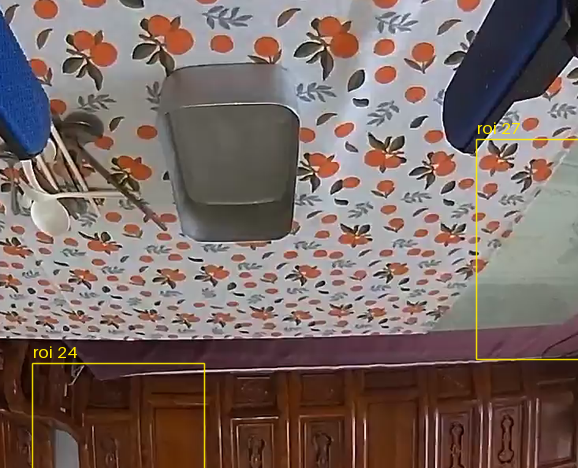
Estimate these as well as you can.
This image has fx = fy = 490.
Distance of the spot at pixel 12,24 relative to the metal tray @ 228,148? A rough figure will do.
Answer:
25 cm
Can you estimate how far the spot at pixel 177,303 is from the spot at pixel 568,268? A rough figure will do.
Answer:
71 cm
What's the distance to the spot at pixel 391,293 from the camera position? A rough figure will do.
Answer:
82 cm
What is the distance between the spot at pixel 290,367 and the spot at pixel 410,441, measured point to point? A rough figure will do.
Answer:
51 cm
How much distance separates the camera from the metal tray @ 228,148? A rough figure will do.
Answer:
50 cm
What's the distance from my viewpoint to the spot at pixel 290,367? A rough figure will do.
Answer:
151 cm
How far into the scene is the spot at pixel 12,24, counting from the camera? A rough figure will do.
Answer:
34 cm
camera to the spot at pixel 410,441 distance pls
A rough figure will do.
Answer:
153 cm
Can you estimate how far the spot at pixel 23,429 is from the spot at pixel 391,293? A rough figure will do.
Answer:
136 cm
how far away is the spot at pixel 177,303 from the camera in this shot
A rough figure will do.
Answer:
81 cm
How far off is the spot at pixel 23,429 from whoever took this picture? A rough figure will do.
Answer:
139 cm
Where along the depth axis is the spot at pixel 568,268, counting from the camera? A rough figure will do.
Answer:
78 cm
